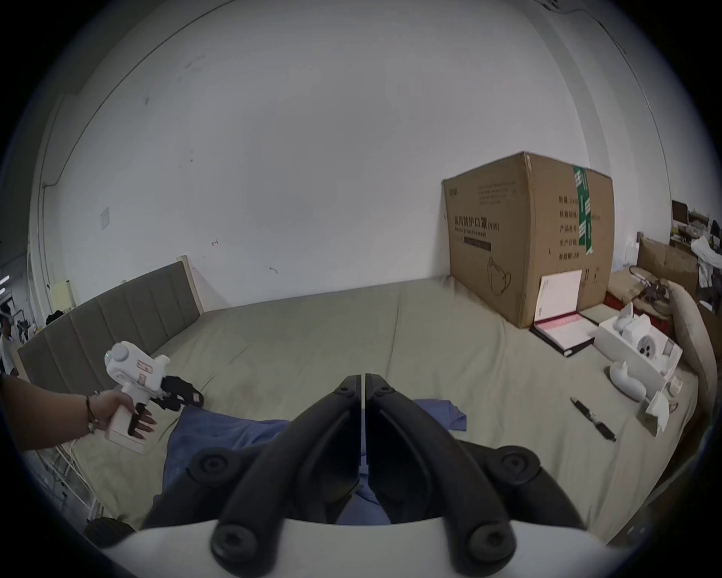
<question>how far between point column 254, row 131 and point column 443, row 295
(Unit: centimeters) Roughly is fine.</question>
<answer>It comes to 124 cm.</answer>
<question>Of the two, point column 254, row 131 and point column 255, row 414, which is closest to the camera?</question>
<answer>Looks like point column 255, row 414.</answer>
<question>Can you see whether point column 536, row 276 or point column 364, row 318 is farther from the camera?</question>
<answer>That would be point column 364, row 318.</answer>
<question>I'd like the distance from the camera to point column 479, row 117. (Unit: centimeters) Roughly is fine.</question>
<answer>80 cm or so.</answer>
